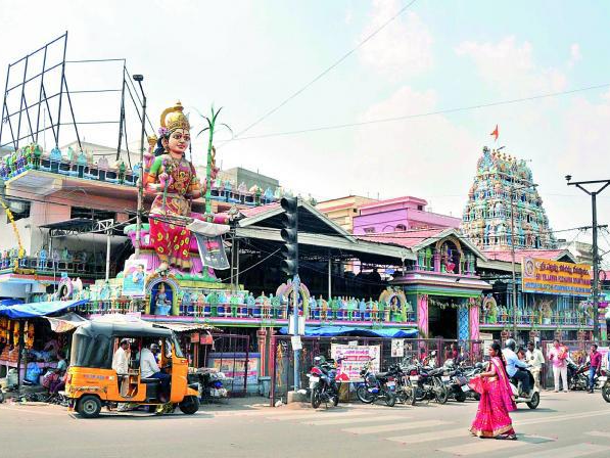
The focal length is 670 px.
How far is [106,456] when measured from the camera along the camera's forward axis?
9.06m

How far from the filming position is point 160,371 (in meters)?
15.3

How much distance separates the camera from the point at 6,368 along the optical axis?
24141 mm

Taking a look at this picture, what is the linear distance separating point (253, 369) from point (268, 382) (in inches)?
26.2

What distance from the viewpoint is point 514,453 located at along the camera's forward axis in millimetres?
10120

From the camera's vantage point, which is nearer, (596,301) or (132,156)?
(596,301)

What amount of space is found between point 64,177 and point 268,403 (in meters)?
12.9

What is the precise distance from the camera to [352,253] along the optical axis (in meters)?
28.2

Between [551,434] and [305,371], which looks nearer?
[551,434]

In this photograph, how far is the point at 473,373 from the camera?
1943 centimetres

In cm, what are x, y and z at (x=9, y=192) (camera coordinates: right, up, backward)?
(-1209, 148, -2741)

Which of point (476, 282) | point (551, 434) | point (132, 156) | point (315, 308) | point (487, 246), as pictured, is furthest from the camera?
point (487, 246)

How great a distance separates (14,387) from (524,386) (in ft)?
47.2

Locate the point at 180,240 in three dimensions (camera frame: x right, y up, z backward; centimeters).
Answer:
(-421, -40, -2257)

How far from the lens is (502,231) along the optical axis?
57899mm

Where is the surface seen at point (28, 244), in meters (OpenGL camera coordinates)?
(-11.50, -0.66, -27.79)

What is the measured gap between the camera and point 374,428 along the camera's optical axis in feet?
41.8

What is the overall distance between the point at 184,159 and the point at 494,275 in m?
19.4

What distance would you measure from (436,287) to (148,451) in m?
21.4

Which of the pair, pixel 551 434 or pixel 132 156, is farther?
pixel 132 156

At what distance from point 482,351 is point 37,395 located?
48.6 ft

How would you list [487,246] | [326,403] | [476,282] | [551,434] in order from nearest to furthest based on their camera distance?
[551,434] < [326,403] < [476,282] < [487,246]

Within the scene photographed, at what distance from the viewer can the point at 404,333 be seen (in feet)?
89.6
